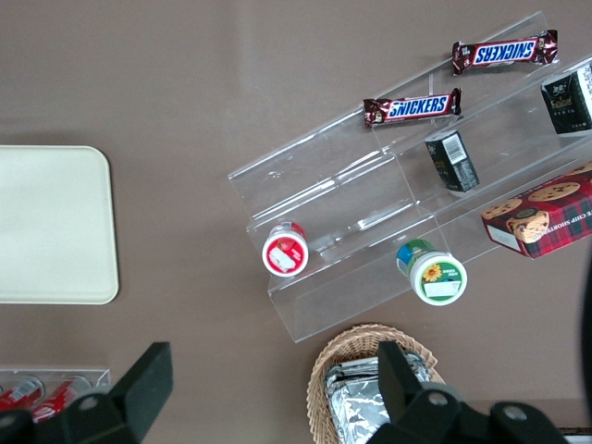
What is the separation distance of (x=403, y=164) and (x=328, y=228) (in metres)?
0.153

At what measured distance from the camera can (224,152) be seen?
0.562 meters

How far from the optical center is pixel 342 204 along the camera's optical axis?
1.898ft

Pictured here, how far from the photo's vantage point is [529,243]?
1.149 feet

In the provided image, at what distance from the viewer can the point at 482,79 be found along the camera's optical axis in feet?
1.765

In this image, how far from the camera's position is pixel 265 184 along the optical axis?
0.569 metres

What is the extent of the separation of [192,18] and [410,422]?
1.913 ft

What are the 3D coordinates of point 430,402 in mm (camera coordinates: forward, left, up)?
(98, -34, -49)

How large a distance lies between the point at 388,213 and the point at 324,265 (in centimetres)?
13.4

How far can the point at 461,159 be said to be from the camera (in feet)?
1.407

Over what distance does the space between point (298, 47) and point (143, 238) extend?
37.8 centimetres

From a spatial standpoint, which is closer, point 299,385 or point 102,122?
point 102,122

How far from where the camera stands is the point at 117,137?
0.564 m

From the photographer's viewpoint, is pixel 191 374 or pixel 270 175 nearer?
pixel 270 175

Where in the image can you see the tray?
(55, 227)

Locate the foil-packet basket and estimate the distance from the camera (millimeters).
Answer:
(370, 384), 549 millimeters

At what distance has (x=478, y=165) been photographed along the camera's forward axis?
0.561 m

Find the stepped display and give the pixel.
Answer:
[407, 213]

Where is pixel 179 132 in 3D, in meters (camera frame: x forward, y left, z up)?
(0.559, 0.185, 0.132)

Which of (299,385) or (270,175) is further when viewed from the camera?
(299,385)
